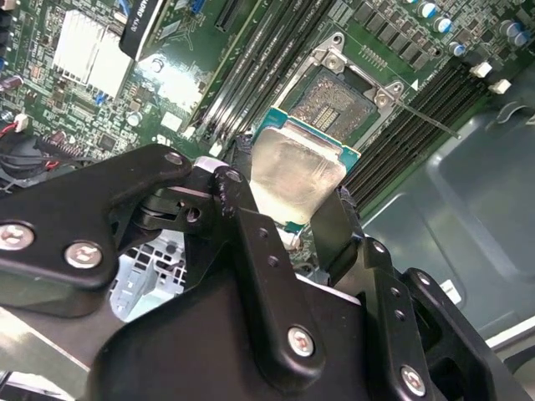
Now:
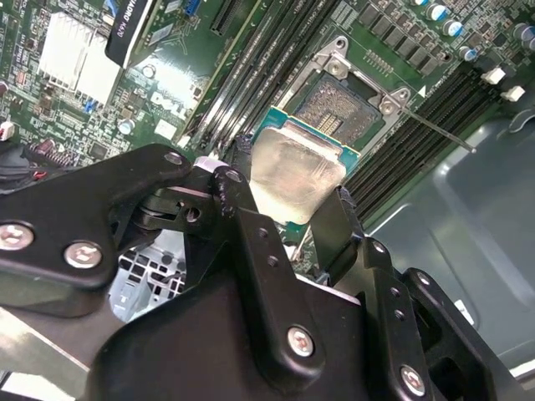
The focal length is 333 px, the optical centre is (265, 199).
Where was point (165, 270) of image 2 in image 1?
[170, 259]
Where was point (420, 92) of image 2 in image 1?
[412, 85]
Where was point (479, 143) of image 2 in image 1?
[469, 134]
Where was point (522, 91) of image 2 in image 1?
[509, 84]
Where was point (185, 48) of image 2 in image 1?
[190, 43]
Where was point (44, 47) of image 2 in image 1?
[58, 43]
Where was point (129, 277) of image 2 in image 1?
[136, 265]
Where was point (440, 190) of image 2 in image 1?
[433, 180]
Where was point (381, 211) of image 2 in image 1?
[377, 201]
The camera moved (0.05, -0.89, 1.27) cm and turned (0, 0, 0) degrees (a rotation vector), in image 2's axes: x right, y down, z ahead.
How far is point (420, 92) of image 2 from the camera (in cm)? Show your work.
Same point in image 1: (412, 85)
Lens distortion: small
With the camera's turn undone = (412, 85) rotated by (0, 0, 0) degrees = (412, 85)
Parallax in x = 412 - 420 = -8 px, too small to triangulate
Estimated depth ≈ 22.2 cm
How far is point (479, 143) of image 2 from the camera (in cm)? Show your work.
Same point in image 1: (469, 134)
Lens distortion: small
With the camera's turn undone = (469, 134) rotated by (0, 0, 0) degrees = (469, 134)
Parallax in x = 469 - 479 = -10 px
Pixels from centre = 469 - 265 = 204 px
Depth = (focal length · move right - pixels from centre · move ahead) / parallax = (333 · 0.05 - 204 · 1.27) / (-10) = (16.65 - 259.08) / (-10) = -242.43 / (-10) = 24.2 cm
